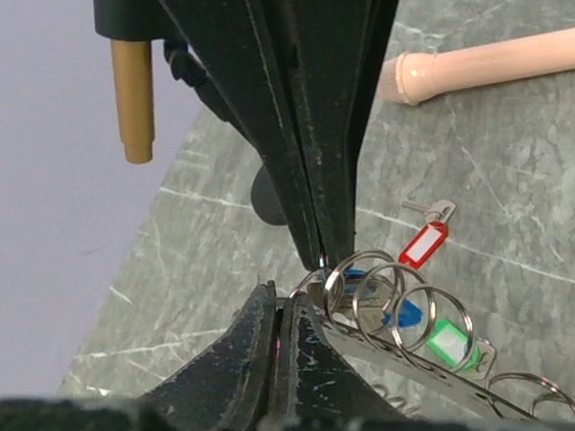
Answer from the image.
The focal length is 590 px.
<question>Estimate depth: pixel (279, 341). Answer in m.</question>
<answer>Around 0.11 metres</answer>
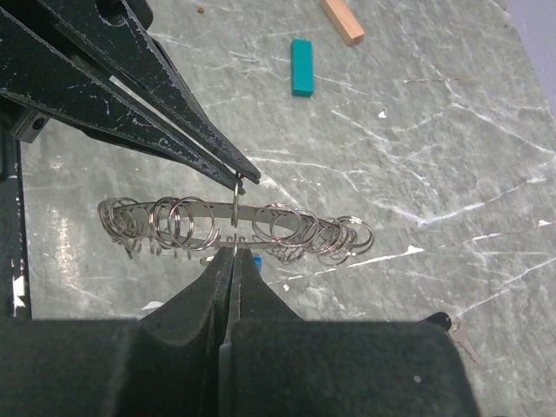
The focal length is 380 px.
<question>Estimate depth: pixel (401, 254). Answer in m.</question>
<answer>Around 0.46 metres</answer>
